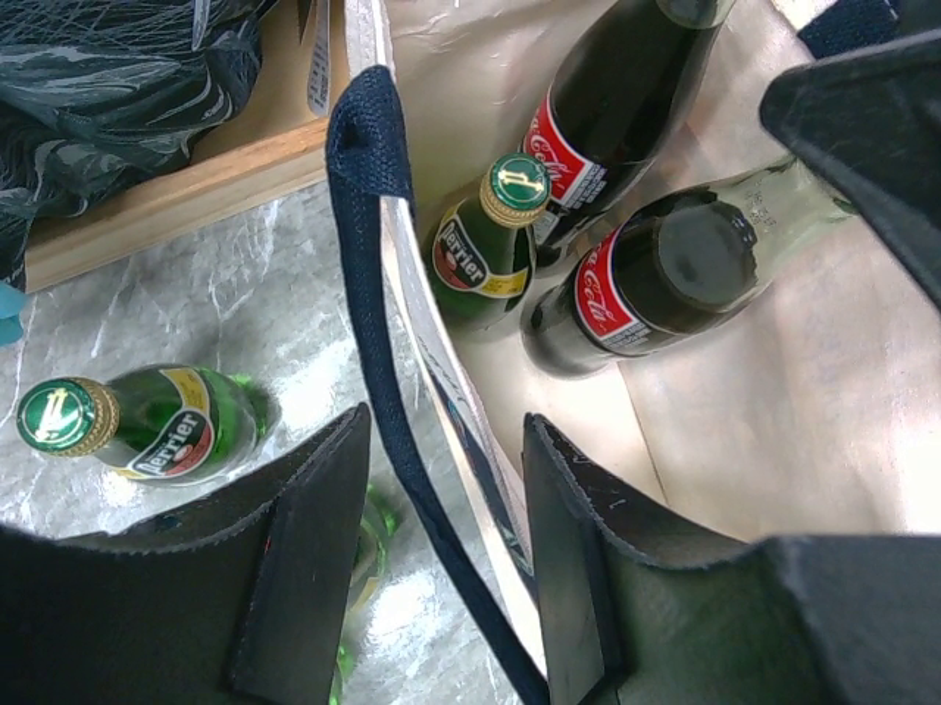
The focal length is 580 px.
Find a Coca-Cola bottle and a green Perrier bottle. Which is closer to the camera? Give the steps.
Coca-Cola bottle: at (622, 91), depth ≈ 22.2 cm
Green Perrier bottle: at (481, 250), depth ≈ 27.3 cm
Comparison: 22.2 < 27.3
Closer to the camera: Coca-Cola bottle
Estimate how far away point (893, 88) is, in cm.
11.0
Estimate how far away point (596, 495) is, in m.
0.09
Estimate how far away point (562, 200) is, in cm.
29.4
